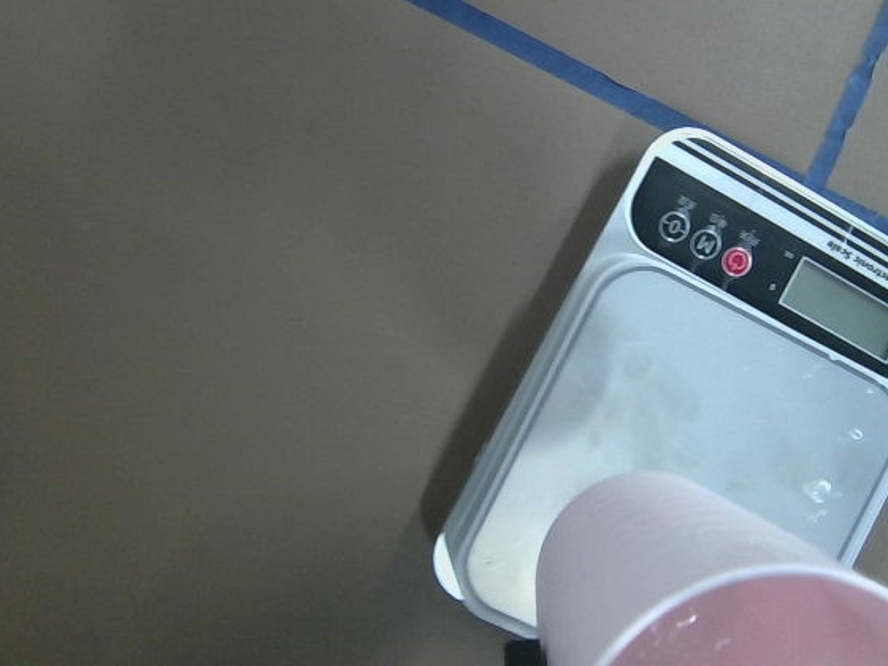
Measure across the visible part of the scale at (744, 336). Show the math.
Real size ≈ 15.2 cm
Edge pixels: (541, 345), (871, 525)
Size in pixels = √((871 − 541)² + (525 − 345)²) = 376 px
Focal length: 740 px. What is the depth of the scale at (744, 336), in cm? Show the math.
Depth = focal length × real size ÷ size in pixels = 740 × 15.2 ÷ 376 = 29.9 cm
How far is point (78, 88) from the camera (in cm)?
27.7
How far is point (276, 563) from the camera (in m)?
0.298
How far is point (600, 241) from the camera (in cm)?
28.6
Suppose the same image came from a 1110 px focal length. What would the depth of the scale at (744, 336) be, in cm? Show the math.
Depth = focal length × real size ÷ size in pixels = 1110 × 15.2 ÷ 376 = 44.9 cm
